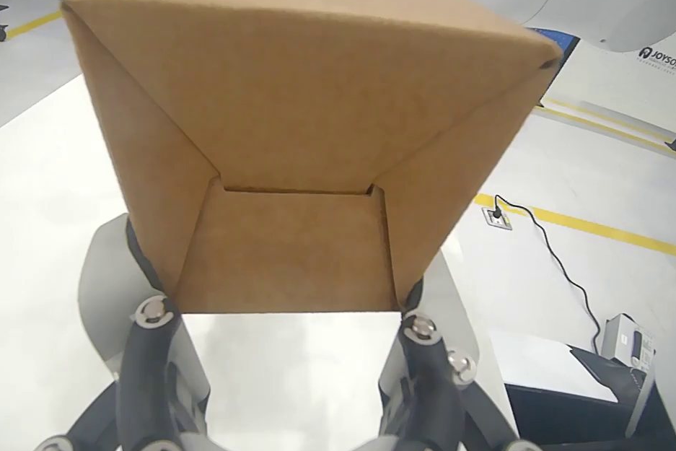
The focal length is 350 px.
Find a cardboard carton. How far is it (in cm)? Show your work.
Pixel: (301, 123)
Endpoints: (102, 128), (518, 128)
Apparent span = 518 - 102 = 416 px
Physical span ≈ 8.4 cm
Distance = focal length × physical span / apparent span = 350 × 8.4 / 416 = 7.1 cm
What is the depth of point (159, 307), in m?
0.090
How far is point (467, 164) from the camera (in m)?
0.076
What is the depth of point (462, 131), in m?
0.071
